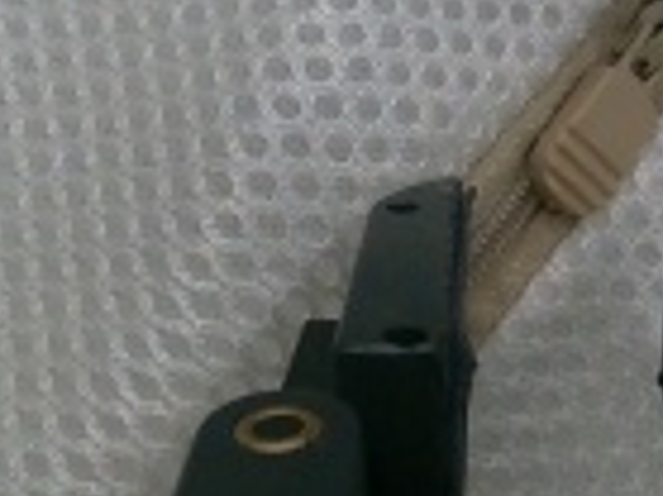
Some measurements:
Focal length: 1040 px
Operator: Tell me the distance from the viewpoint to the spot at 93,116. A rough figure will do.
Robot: 0.13 m
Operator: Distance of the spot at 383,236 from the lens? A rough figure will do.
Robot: 0.09 m
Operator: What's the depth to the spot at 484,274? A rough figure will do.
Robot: 0.13 m
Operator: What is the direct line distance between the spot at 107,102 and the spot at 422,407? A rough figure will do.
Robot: 0.08 m
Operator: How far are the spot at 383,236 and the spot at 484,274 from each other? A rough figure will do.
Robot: 0.04 m
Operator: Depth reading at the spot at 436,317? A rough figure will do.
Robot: 0.08 m
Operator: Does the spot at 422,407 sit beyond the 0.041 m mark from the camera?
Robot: Yes
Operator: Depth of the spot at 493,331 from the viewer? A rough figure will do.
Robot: 0.13 m
